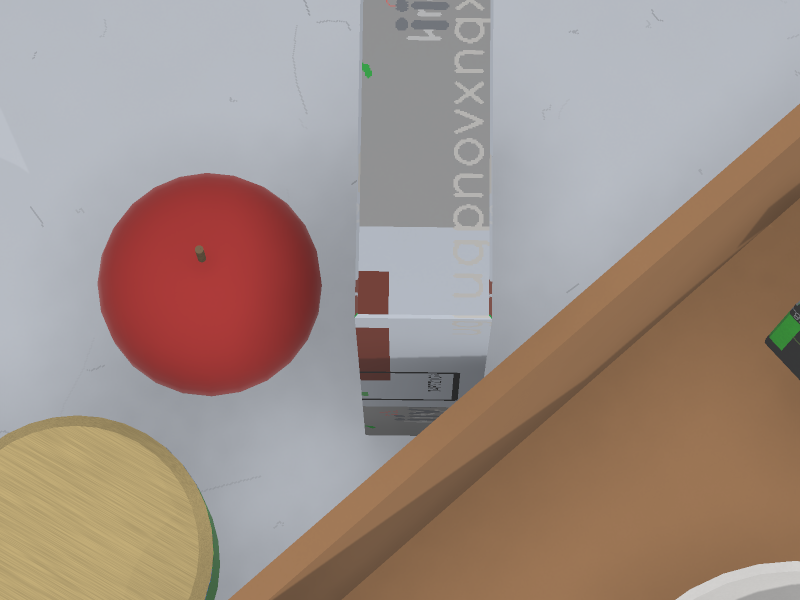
the box at (423,208) / the point at (133,233) distance - 139 mm
distance camera to the point at (8,139) - 809 mm
the box at (423,208) distance from viewpoint - 634 mm
